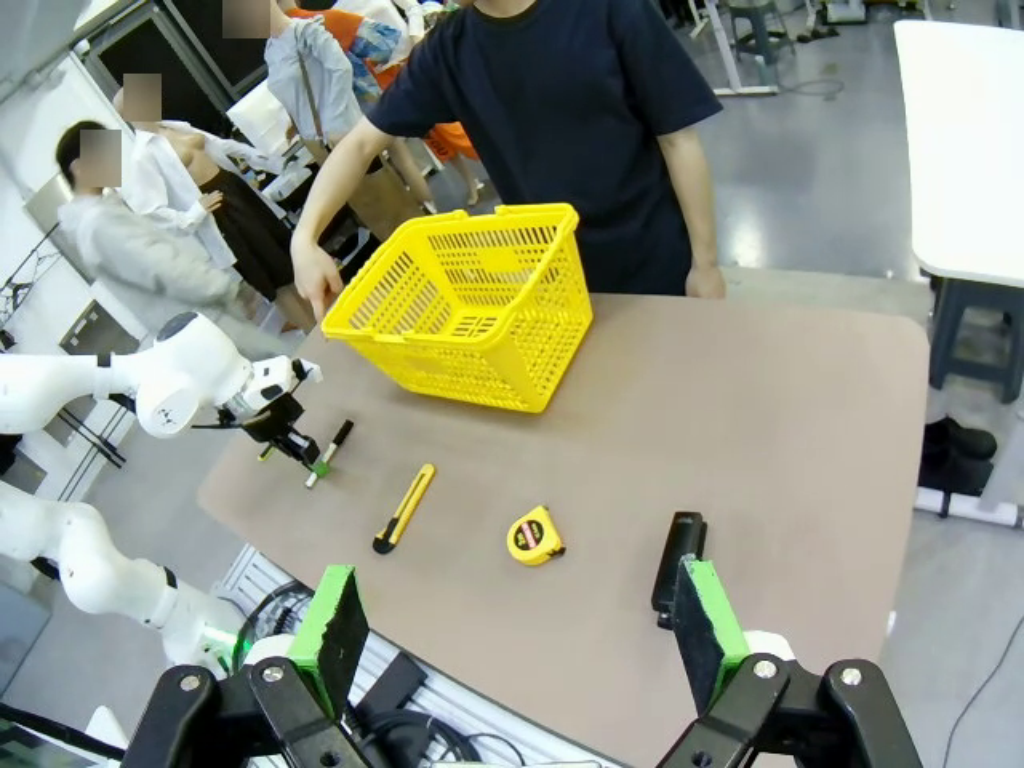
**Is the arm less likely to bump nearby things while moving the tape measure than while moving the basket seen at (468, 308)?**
Yes

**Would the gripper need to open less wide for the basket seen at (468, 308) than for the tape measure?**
No

